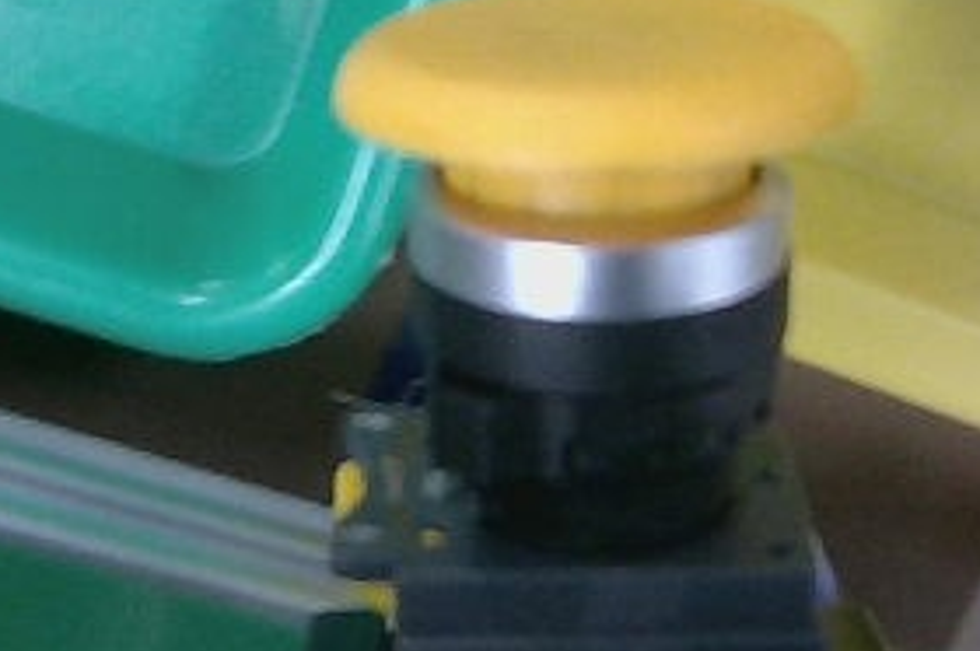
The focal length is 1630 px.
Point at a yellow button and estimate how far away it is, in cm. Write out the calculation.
Position in the image: (572, 99)
Edges: (337, 103), (852, 103)
Apparent size = 852 − 337 = 515 px
Physical size ≈ 4.3 cm
Depth = focal length × physical size ÷ apparent size = 1630 × 4.3 ÷ 515 = 13.6 cm
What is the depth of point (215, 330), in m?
0.225
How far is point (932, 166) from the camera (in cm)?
25.4
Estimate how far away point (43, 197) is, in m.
0.233
